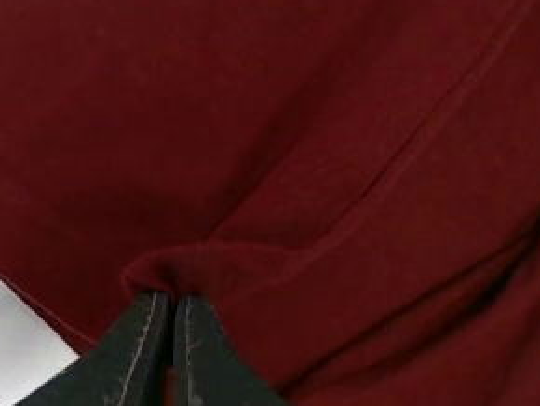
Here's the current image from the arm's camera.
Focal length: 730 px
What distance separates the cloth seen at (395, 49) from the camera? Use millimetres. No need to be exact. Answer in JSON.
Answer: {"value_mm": 245}
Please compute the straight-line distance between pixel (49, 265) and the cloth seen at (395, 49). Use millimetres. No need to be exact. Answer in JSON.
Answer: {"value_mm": 132}
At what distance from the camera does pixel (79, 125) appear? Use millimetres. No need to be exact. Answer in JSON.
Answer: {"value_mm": 222}
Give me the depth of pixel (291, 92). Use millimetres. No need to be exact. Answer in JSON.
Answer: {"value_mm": 239}
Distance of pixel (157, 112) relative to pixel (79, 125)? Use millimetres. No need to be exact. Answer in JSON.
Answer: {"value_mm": 25}
